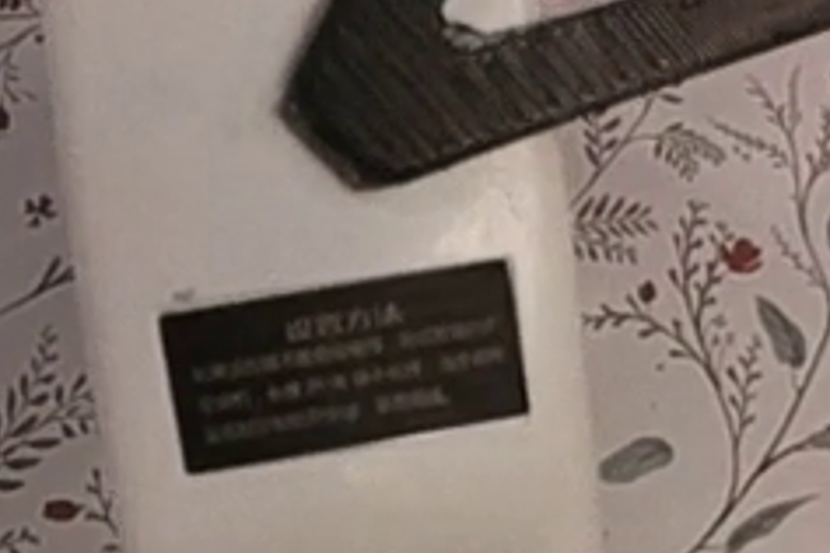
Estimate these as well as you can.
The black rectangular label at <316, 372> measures 16 mm across.
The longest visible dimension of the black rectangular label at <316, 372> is 36 mm.
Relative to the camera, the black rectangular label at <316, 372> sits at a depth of 122 mm.
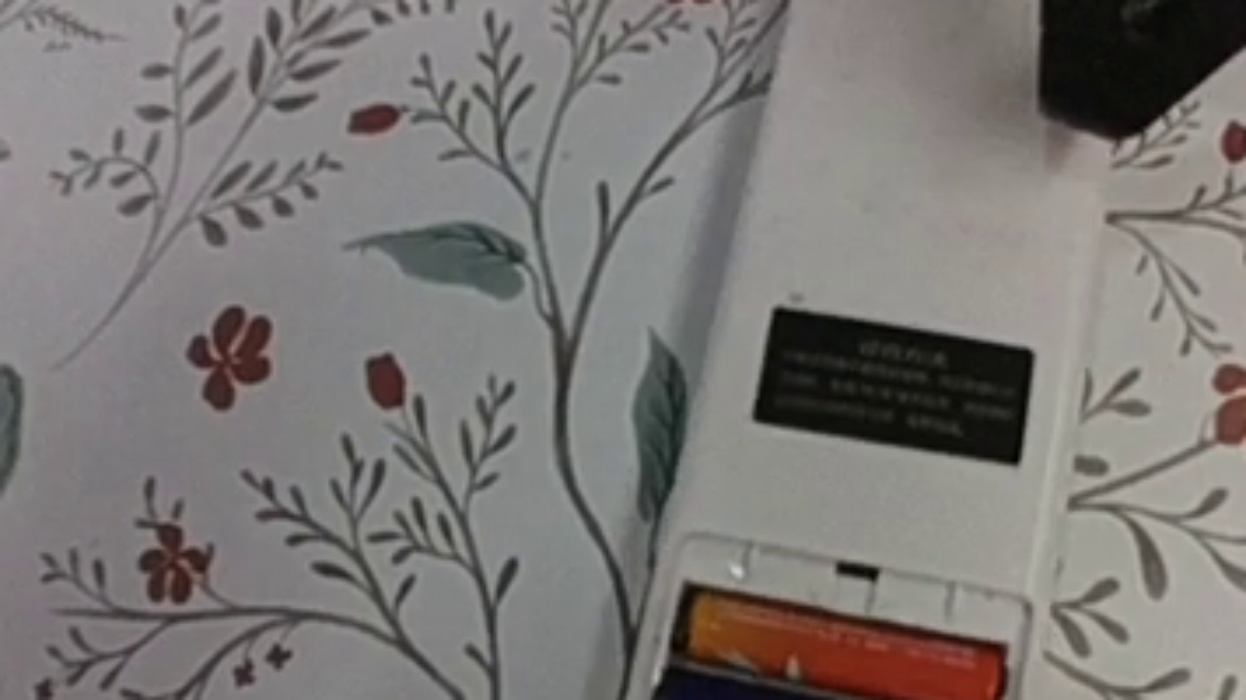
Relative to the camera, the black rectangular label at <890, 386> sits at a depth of 163 mm.
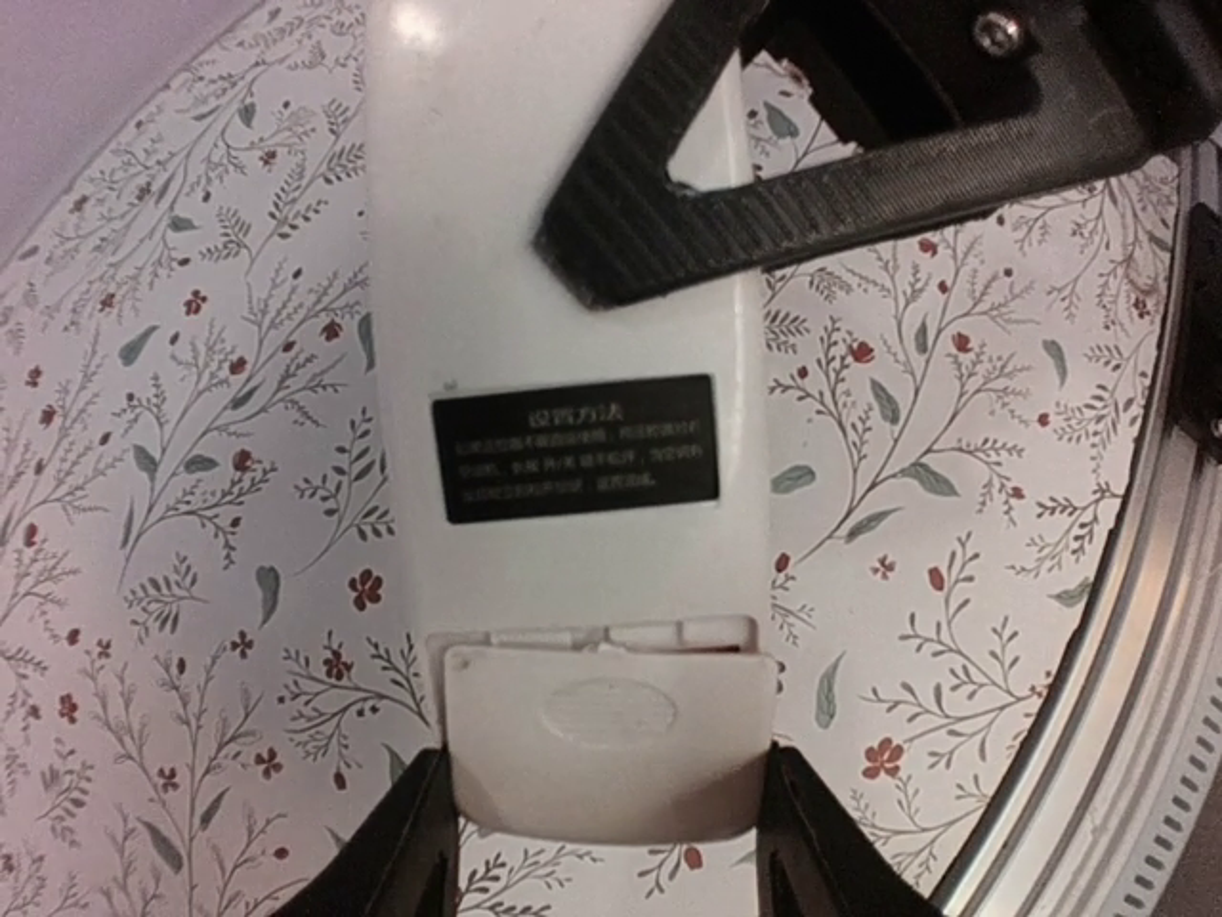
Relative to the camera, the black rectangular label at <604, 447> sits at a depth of 84 mm.
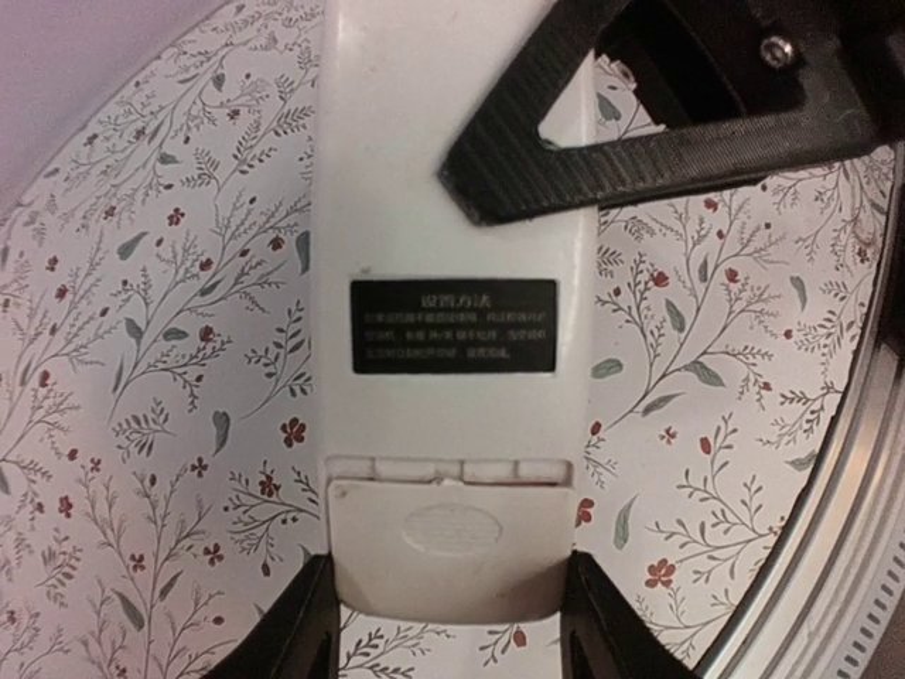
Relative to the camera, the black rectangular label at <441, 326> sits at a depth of 83 mm.
